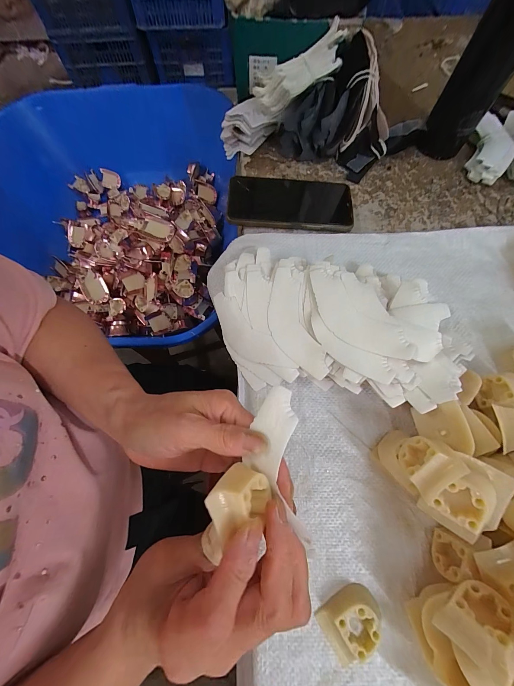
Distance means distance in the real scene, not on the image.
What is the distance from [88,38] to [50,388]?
173.2cm

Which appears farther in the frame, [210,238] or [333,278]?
[210,238]

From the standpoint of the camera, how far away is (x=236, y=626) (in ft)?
0.429

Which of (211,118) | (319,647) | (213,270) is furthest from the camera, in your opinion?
(211,118)

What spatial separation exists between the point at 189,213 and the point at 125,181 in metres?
0.319

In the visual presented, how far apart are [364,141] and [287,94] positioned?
0.123m

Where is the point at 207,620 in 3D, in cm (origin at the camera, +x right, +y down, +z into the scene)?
(-2.1, 12.0, 11.7)

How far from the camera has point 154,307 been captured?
1.555 ft

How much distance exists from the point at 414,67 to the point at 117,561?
2.909 ft

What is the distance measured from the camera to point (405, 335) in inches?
9.10

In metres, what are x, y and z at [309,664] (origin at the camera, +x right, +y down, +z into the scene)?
(0.040, 0.245, 0.205)

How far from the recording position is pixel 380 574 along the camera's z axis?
8.90 inches

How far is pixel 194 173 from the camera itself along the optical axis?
0.686m

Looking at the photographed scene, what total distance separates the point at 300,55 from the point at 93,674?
0.626 metres

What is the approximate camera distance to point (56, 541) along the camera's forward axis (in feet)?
0.667

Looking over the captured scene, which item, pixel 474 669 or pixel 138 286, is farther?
pixel 138 286

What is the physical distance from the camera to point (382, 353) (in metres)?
0.235

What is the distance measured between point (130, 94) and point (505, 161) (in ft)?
2.603

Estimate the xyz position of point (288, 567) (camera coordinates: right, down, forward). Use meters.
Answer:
(0.016, 0.117, 0.140)

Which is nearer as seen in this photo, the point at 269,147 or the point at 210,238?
the point at 269,147

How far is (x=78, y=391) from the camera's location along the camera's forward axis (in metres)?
0.224

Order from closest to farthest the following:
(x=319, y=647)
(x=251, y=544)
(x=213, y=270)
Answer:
(x=251, y=544) → (x=319, y=647) → (x=213, y=270)

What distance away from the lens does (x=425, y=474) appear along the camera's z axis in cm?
19.8
